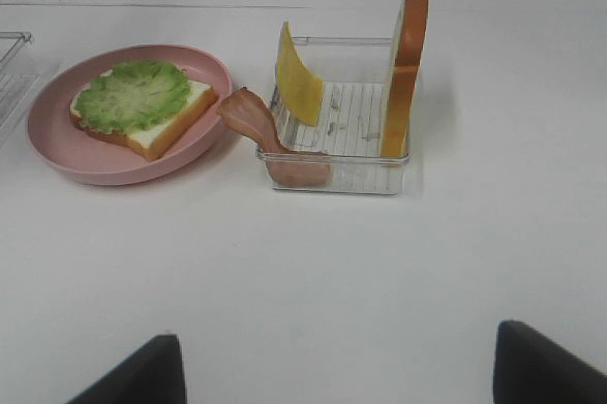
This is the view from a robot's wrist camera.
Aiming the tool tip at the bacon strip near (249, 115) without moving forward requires 6.3 cm left and 0.5 cm up.
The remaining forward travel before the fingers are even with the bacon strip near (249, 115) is 34.8 cm.
